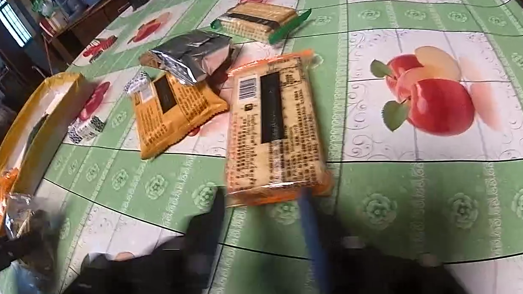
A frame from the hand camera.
<question>As the image shows it, is the orange-edged cracker packet at (x=273, y=155) left or right of the silver packet at (x=191, y=56)?</question>
<answer>right</answer>
<question>With the gripper camera view in mind, would the orange-edged cracker packet at (x=273, y=155) be wider than 1.4 in? Yes or no?</question>
<answer>yes</answer>
<question>If someone slid the silver packet at (x=191, y=56) over to the orange-edged cracker packet at (x=273, y=155), would it travel up or down in the frame?</question>
<answer>down</answer>
